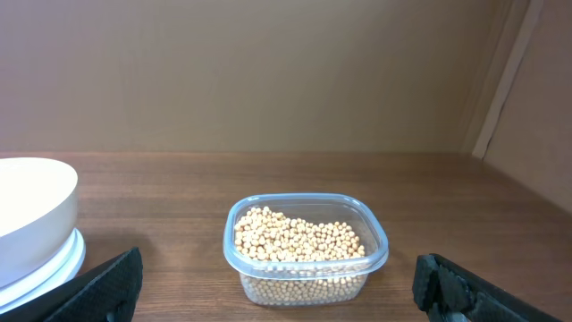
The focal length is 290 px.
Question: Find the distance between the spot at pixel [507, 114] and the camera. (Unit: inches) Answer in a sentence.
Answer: From the lens, the spot at pixel [507, 114] is about 24.0 in away.

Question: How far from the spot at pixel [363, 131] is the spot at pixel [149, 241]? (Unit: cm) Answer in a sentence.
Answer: The distance from the spot at pixel [149, 241] to the spot at pixel [363, 131] is 47.6 cm.

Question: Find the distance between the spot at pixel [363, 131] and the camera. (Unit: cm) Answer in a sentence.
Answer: The depth of the spot at pixel [363, 131] is 64.6 cm.

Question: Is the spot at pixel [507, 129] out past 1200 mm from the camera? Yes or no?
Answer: No.

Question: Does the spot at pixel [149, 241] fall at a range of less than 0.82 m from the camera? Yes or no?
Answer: Yes.

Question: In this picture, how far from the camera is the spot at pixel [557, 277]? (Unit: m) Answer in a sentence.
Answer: Seen from the camera, the spot at pixel [557, 277] lies at a depth of 0.350 m.

